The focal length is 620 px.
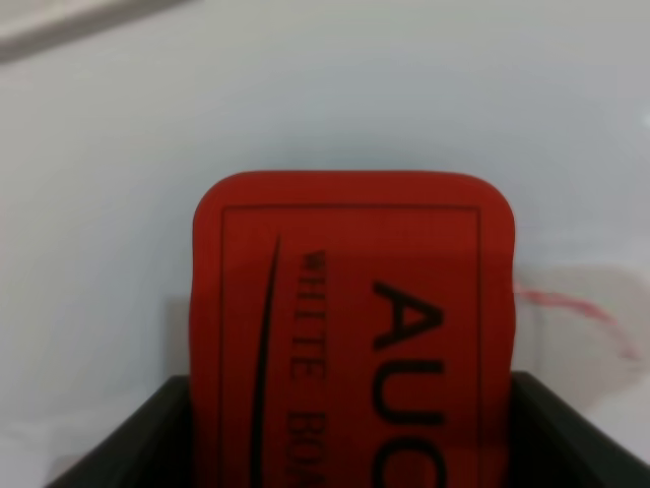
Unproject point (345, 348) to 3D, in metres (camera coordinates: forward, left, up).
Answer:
(0.100, -0.004, -0.017)

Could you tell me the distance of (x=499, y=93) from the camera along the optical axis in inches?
5.13

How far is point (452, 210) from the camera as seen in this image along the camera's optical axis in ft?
0.325

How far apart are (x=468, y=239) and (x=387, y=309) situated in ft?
0.056

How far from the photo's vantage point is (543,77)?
0.428ft

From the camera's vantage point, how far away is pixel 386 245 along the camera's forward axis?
9.9cm

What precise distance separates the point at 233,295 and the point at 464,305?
0.037 meters

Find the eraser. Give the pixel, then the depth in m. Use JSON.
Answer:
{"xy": [349, 306], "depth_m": 0.100}

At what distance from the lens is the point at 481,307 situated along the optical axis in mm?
99

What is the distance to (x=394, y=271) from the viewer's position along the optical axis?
0.326 ft

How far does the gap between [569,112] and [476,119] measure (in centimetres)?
1.9

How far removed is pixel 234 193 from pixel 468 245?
0.127 ft

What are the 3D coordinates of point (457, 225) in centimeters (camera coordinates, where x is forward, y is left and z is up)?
(9.9, -2.1, 0.2)

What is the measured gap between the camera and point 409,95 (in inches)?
5.13

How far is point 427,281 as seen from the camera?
99 millimetres
